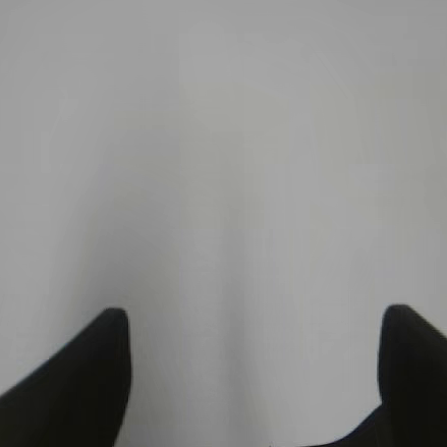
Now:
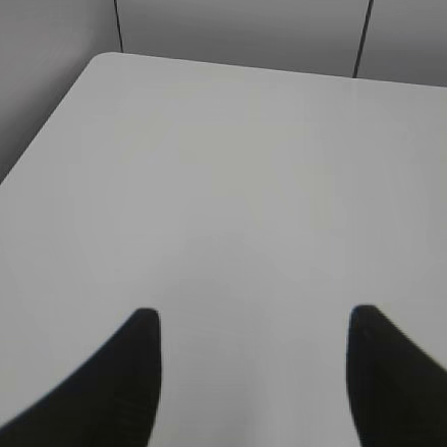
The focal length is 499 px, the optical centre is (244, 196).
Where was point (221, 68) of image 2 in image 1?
out of view
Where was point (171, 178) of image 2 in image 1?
[59, 86]
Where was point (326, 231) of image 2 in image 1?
[249, 118]
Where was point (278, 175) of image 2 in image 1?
[185, 57]
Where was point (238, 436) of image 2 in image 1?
[193, 367]
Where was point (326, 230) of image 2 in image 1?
[249, 117]
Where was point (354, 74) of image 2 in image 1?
out of view
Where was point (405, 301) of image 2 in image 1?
[342, 182]
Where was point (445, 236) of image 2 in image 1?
[376, 97]
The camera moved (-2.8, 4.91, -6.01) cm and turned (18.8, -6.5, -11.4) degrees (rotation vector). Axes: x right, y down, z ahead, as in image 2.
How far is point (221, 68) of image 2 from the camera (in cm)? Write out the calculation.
Same point in image 1: out of view, so can't triangulate
Depth ≈ 73.0 cm
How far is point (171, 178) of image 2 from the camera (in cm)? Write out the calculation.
Same point in image 1: (59, 86)
Lens distortion: small
With the camera's turn undone = (59, 86) rotated by (-18.8, 6.5, 11.4) degrees = (133, 225)
Disparity in y = 225 − 178 = 47 px
Pixels from centre = 225 − 196 = 29 px
Depth = (focal length × move down − pixels from centre × move ahead) ÷ disparity = (499 × 4.91 − 29 × (-6.01)) ÷ 47 = (2450.09 − (-174.29)) ÷ 47 = 2624.38 ÷ 47 = 55.8 cm
